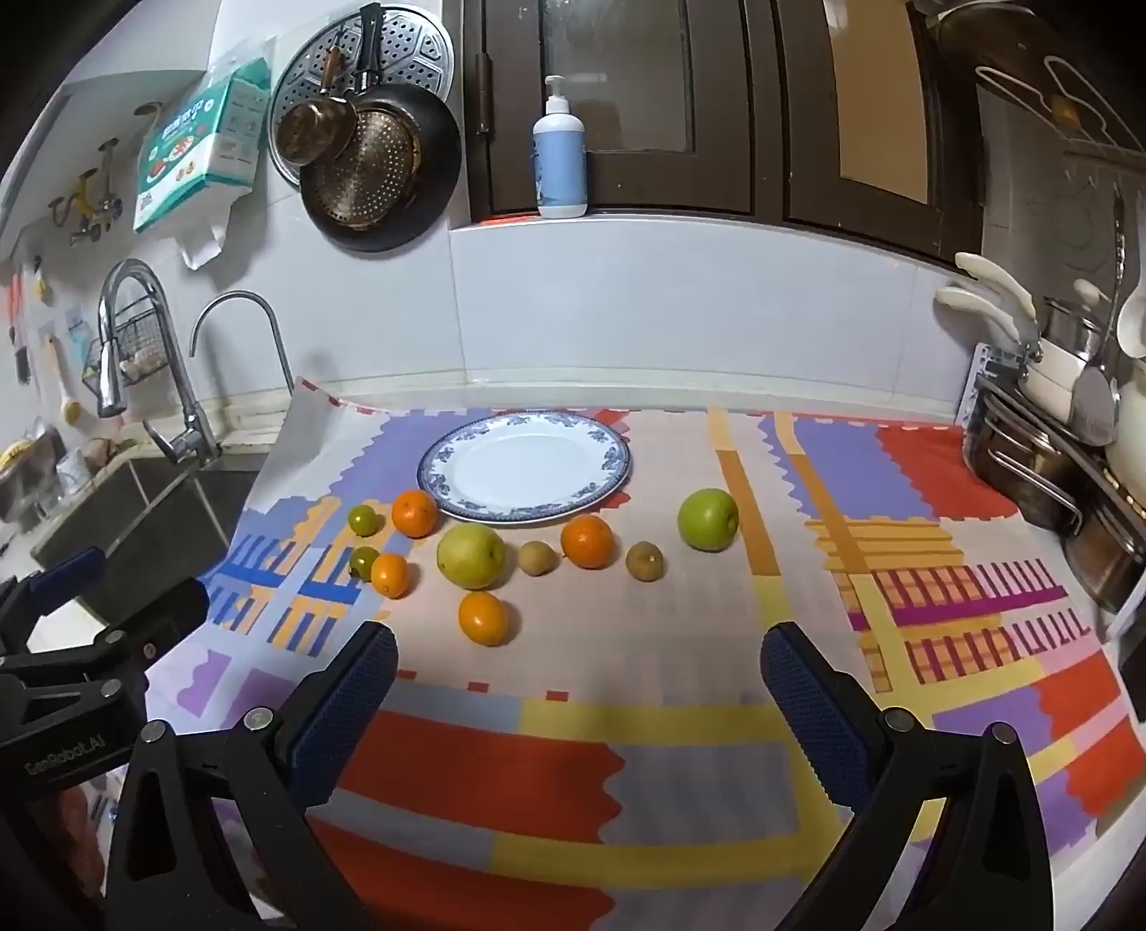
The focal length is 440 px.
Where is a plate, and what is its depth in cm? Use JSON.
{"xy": [523, 467], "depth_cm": 45.7}
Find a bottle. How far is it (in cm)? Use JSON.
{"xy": [559, 134], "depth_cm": 37.1}
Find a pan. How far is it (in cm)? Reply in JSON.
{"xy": [376, 195], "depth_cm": 38.1}
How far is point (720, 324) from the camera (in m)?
0.483
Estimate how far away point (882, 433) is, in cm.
49.1
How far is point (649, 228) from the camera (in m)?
0.426
